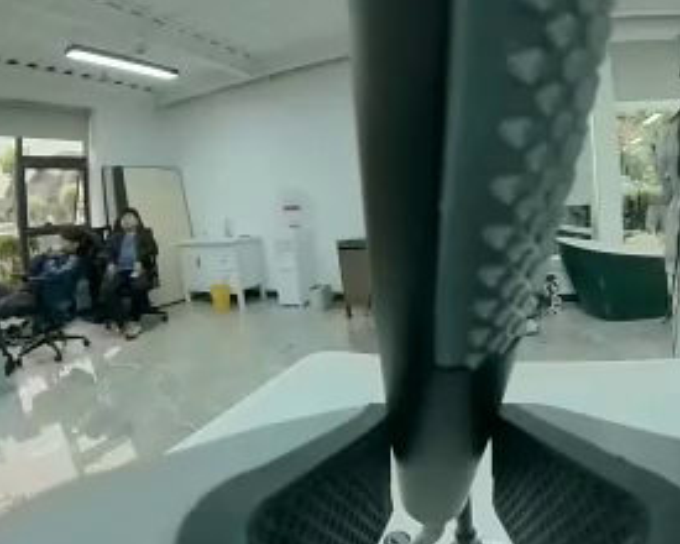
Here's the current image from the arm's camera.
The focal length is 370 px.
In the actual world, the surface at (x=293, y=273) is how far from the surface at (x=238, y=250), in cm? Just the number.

70.2

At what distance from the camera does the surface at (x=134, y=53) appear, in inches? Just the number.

132.4

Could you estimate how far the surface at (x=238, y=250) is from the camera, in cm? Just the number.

429.9

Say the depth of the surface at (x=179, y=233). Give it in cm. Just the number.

488.3

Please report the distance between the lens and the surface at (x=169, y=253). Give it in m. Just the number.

4.761

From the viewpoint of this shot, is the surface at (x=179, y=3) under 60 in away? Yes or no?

no

